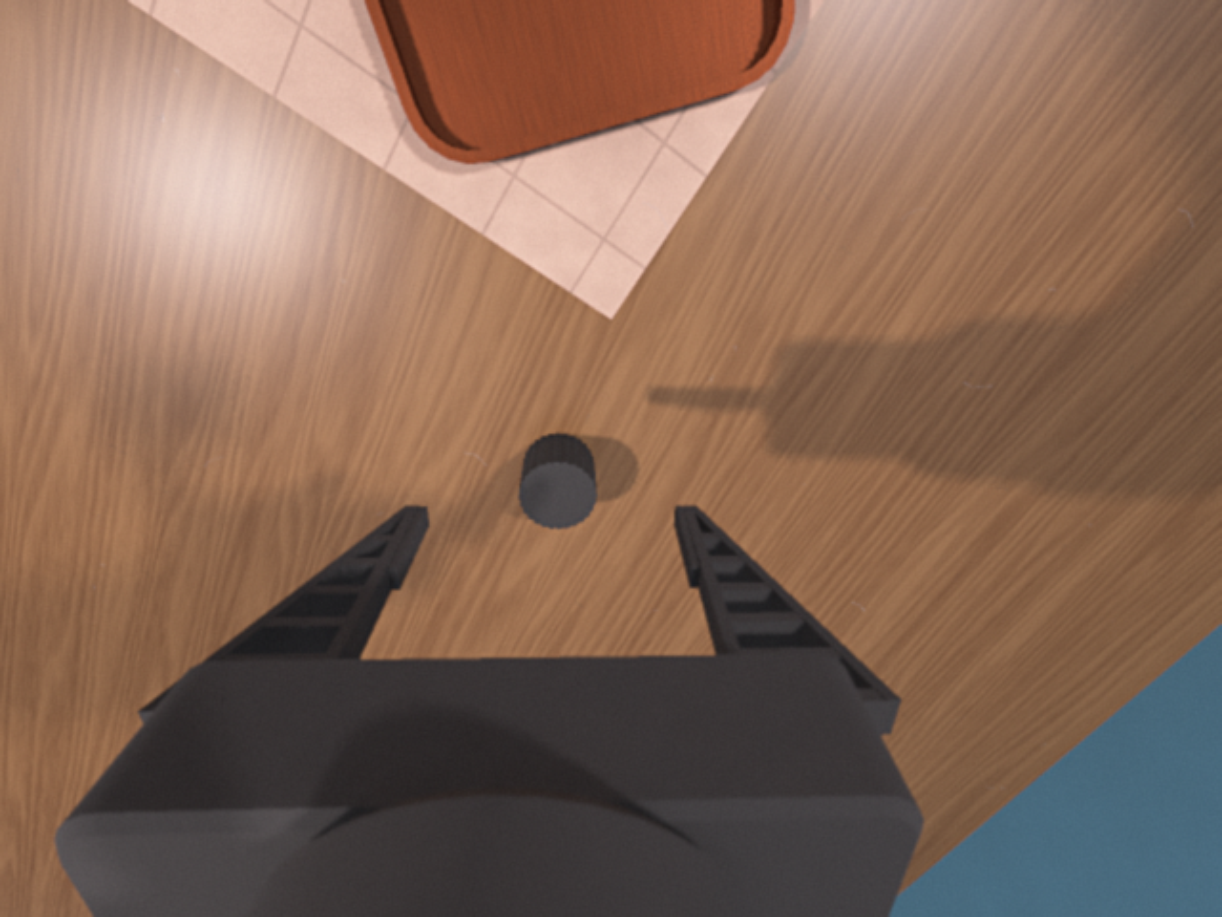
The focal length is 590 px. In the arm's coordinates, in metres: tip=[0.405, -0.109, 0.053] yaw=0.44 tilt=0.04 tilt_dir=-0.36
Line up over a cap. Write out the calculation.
Cap: pixel (558, 482)
Going straight down, the gripper lands at: (558, 381)
Error right in the image ~ -0.001 m
Error up in the image ~ -0.037 m
Image right, in the arm's axes = (cos(yaw), sin(yaw)) = (cos(0.44), sin(0.44)) = (0.905, 0.426)
Image up, in the arm's axes = (-sin(yaw), cos(yaw)) = (-0.426, 0.905)
Move = error right * image right + error up * image up = -0.001 * (0.905, 0.426) + (-0.037) * (-0.426, 0.905) = (0.015, -0.034) m
New position = tip + move = (0.405, -0.109) + (0.015, -0.034) = (0.420, -0.143) m
Length of the move = sqrt(0.015**2 + (-0.034)**2) = 0.037 m
Lined up already (within 0.02 m)? 0.037 >= 0.02, so no
